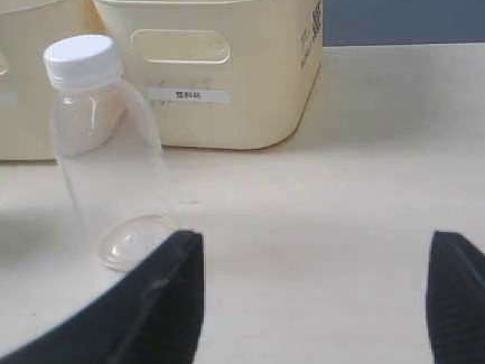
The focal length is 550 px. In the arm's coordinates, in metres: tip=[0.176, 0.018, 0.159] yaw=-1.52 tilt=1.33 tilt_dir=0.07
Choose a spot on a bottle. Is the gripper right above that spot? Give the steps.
Bottle: pixel (104, 151)
Where the gripper would land: below the image
Gap right in the image ≈ -0.134 m
Gap up in the image ≈ 0.181 m
Image right, in the arm's axes = (cos(yaw), sin(yaw)) = (cos(-1.52), sin(-1.52)) = (0.051, -0.999)
Image up, in the arm's axes = (-sin(yaw), cos(yaw)) = (0.999, 0.051)
Move = gap right × image right + gap up × image up = -0.134 × (0.051, -0.999) + 0.181 × (0.999, 0.051) = (0.174, 0.143) m
New position = tip + move = (0.176, 0.018) + (0.174, 0.143) = (0.350, 0.161) m
Length of the move = √(0.174² + 0.143²) = 0.225 m
Lined up (within 0.02 m)? 0.225 ≥ 0.02, so no
